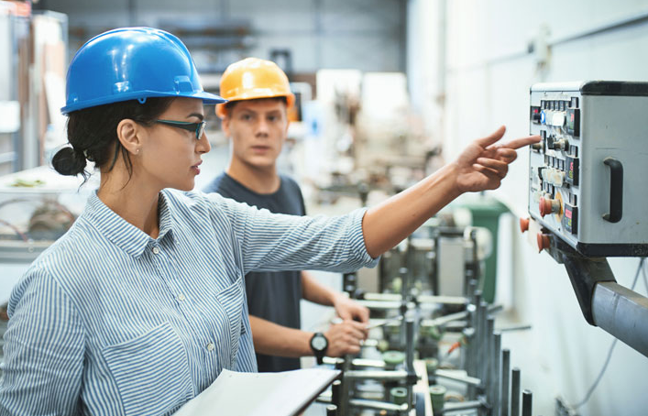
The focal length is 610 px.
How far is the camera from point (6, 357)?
108 cm

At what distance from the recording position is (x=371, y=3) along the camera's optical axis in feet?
50.2

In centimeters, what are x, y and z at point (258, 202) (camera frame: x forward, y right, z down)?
(201, -21, -2)

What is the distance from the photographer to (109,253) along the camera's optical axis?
116 cm

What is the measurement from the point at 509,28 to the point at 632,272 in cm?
276

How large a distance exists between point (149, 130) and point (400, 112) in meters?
8.25

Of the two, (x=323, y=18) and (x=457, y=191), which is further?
(x=323, y=18)

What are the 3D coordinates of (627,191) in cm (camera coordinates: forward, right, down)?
(120, 60, -3)

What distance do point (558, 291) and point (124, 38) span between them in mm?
2546

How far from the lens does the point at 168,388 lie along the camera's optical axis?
1.16 meters

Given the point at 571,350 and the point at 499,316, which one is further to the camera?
the point at 499,316

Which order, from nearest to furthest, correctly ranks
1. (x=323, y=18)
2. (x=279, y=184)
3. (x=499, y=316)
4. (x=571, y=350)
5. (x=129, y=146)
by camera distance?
(x=129, y=146)
(x=279, y=184)
(x=571, y=350)
(x=499, y=316)
(x=323, y=18)

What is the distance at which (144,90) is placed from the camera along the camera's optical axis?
47.5 inches

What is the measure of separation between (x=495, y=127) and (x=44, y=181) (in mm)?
3244

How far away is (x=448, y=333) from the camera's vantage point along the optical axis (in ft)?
11.5

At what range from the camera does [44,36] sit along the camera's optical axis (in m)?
6.49

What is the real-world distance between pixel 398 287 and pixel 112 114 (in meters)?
2.29

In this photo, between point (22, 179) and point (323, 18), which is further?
point (323, 18)

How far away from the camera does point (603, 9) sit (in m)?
2.36

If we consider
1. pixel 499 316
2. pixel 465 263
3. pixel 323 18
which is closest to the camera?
pixel 465 263

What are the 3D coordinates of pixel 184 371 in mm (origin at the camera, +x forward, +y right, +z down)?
(1188, -272, 320)

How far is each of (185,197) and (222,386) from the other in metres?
0.46

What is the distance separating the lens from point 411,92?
568 inches
